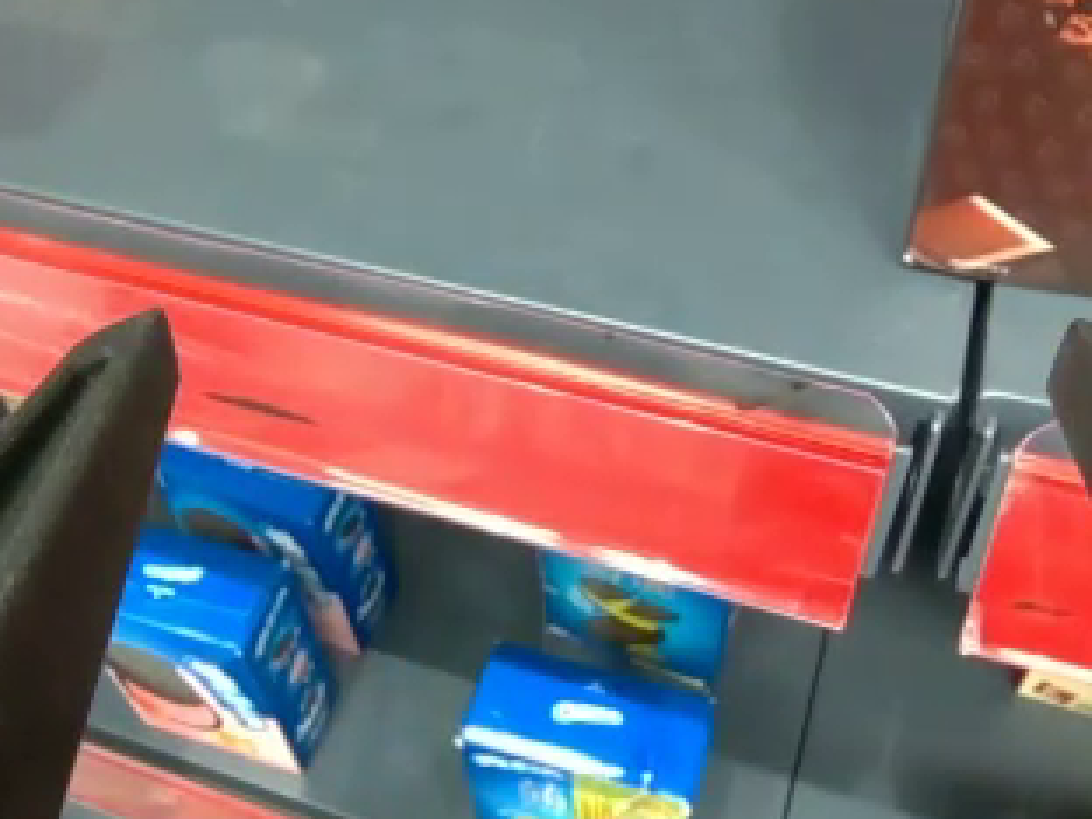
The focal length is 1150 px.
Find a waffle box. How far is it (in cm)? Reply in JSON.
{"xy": [582, 736], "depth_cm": 44.9}
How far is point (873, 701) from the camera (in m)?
0.57
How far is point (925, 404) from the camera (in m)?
0.20
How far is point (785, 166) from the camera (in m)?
0.24
